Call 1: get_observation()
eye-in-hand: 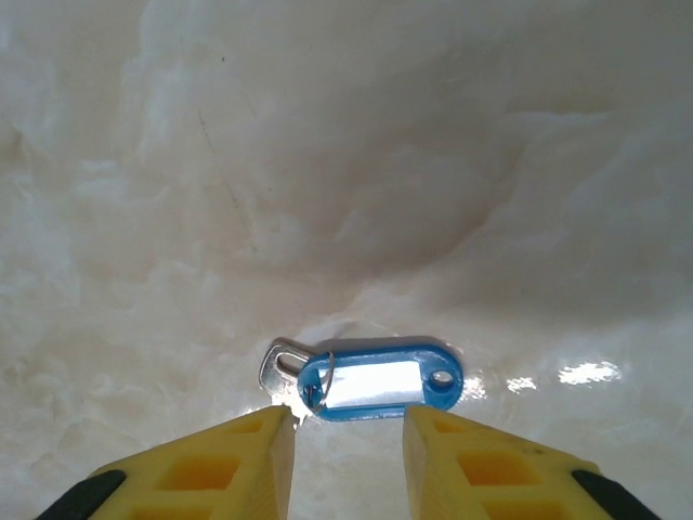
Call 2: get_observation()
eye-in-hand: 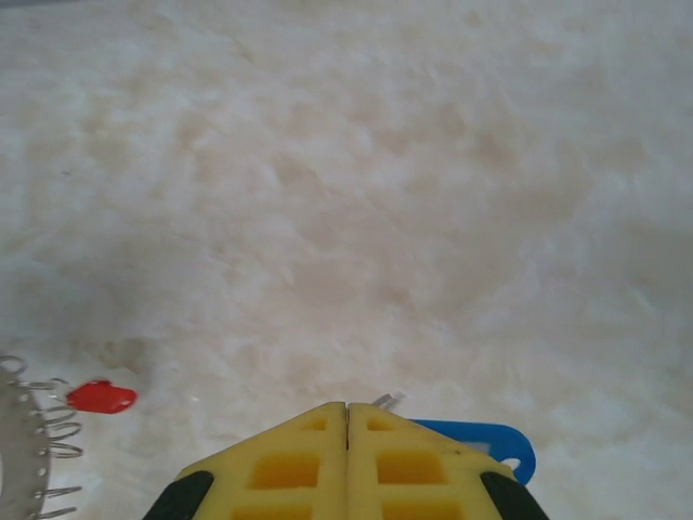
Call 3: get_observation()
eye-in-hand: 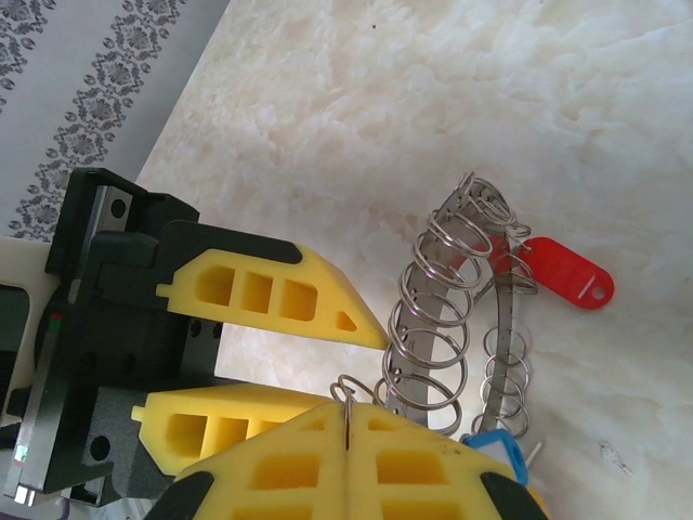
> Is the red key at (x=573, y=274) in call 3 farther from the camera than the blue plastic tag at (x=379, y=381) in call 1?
yes
